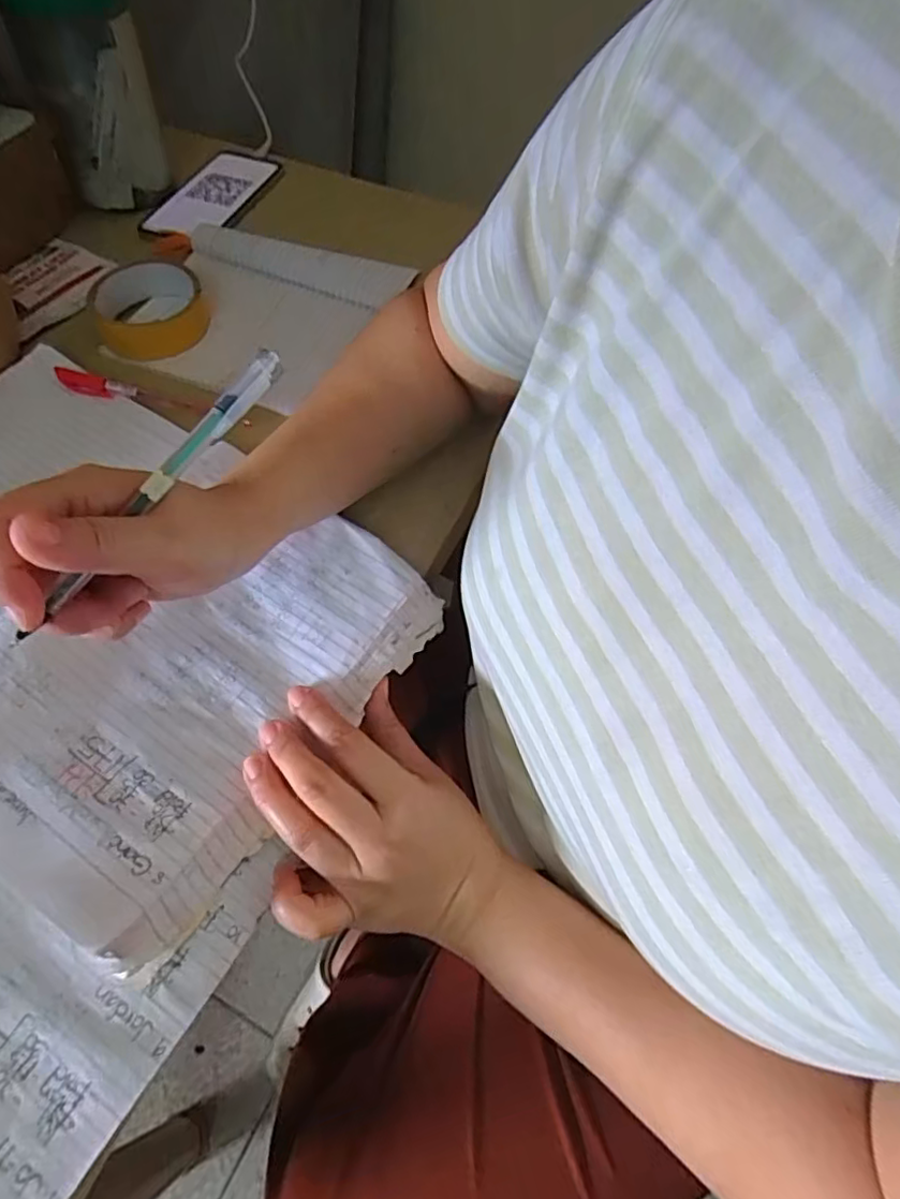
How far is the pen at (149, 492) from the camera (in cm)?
26.6
